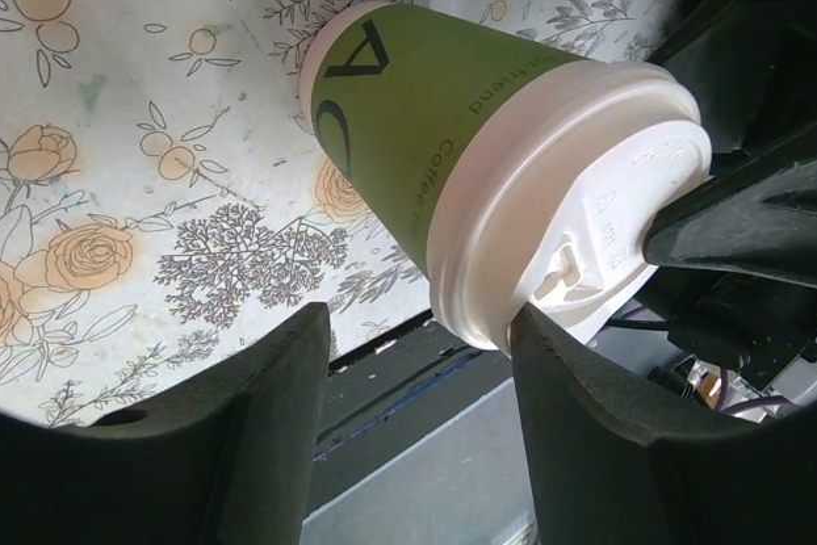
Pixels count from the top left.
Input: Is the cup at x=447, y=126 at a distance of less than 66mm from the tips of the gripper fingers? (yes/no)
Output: Yes.
